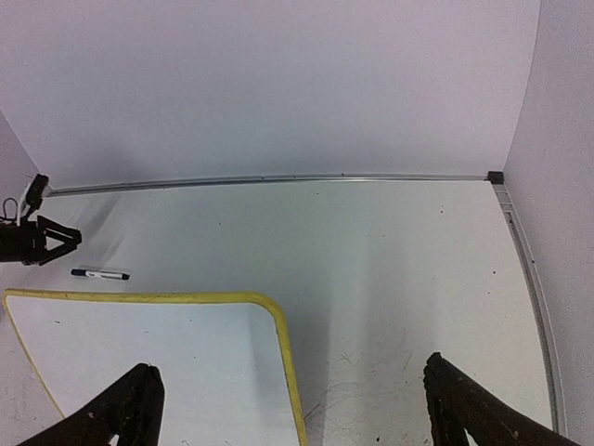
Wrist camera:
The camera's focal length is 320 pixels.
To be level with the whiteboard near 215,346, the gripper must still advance 8.1 cm.
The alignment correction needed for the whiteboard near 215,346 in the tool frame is 5.1 cm to the left and 7.3 cm down.
